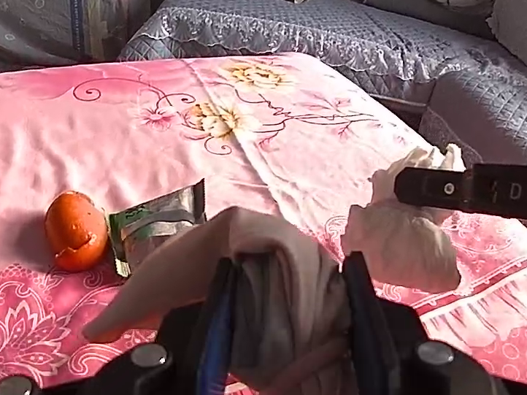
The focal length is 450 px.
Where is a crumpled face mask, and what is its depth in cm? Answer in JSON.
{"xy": [296, 321], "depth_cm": 9.8}
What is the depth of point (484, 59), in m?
1.58
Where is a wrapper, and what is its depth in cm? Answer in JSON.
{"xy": [158, 223], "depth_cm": 31.4}
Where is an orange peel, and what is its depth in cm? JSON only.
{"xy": [75, 231], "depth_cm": 29.4}
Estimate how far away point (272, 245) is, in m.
0.11
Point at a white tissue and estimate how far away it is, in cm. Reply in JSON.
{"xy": [398, 241], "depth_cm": 21.6}
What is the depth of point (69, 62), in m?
1.75
